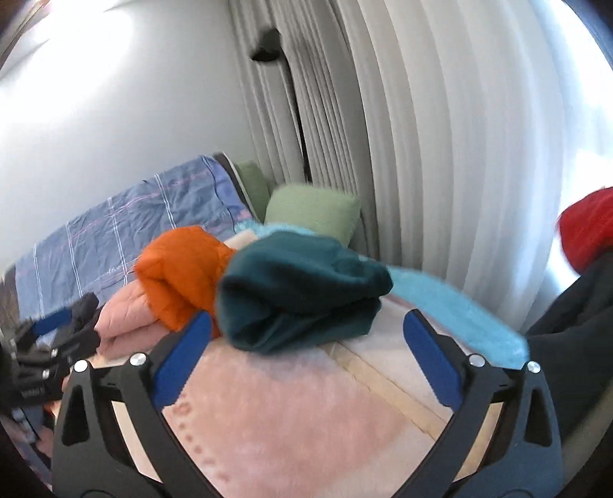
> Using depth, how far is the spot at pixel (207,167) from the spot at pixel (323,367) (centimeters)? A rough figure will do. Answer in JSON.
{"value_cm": 119}
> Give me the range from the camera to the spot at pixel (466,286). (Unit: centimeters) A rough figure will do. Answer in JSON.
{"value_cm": 65}
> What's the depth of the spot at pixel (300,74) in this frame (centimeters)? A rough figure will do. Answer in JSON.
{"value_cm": 83}
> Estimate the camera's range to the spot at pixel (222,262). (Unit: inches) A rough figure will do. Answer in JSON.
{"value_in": 17}
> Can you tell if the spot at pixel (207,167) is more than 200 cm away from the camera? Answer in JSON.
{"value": false}
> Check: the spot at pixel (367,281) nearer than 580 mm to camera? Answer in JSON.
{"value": true}
